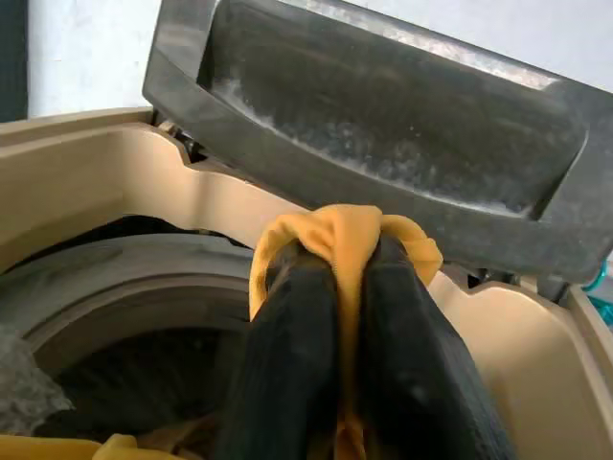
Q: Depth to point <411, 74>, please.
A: The camera is 334 mm from point <411, 74>.
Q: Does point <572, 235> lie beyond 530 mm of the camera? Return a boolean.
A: false
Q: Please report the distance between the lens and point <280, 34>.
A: The depth is 352 mm.
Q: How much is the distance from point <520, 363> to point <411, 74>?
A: It comes to 255 mm.
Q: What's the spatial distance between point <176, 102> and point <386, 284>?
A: Just about 381 mm.
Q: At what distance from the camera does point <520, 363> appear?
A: 314 mm from the camera.
